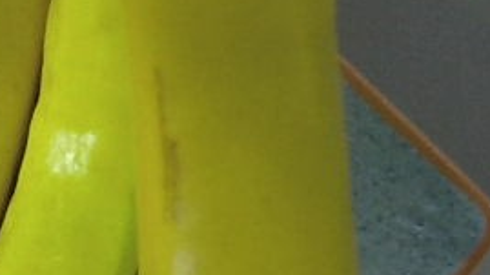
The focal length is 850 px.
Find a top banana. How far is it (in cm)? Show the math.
Location: (248, 268)
Opposite edges: (138, 112), (341, 96)
Size in the image = √((341 − 138)² + (112 − 96)²) = 204 px
True size ≈ 3.1 cm
Depth = focal length × true size ÷ size in the image = 850 × 3.1 ÷ 204 = 12.9 cm
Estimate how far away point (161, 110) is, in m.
0.122
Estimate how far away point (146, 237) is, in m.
0.126
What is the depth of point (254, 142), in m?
0.120
